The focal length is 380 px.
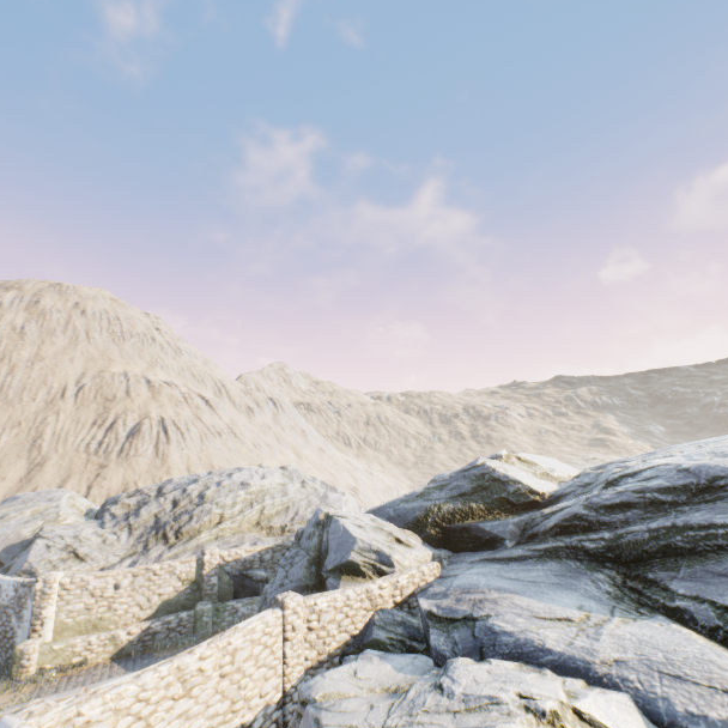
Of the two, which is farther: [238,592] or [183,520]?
[183,520]

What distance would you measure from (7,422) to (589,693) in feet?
219

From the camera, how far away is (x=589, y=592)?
1039 cm

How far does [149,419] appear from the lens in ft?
183

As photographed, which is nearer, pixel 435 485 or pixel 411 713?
pixel 411 713

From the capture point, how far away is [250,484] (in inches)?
1091

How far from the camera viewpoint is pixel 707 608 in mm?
8227

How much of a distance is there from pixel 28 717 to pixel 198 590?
40.4ft

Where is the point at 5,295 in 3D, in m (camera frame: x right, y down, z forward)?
(-69.38, -13.20, 75.15)

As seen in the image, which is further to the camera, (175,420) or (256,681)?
(175,420)

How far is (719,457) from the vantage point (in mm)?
12565

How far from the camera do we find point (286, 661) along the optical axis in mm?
10823

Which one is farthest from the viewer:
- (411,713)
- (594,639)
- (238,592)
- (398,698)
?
(238,592)

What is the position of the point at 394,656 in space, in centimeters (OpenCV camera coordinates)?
(83, 793, 1046)

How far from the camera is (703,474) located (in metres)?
11.5

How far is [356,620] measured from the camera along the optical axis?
12362mm

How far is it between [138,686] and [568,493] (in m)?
16.4

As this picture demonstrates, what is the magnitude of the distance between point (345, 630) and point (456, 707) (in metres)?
6.75

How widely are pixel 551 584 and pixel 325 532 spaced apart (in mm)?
9097

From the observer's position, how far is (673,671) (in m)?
6.67

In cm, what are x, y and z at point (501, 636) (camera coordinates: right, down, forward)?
(325, 645, 909)

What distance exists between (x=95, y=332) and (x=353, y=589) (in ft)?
277

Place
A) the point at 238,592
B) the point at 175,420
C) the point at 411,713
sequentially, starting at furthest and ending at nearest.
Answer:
the point at 175,420 → the point at 238,592 → the point at 411,713
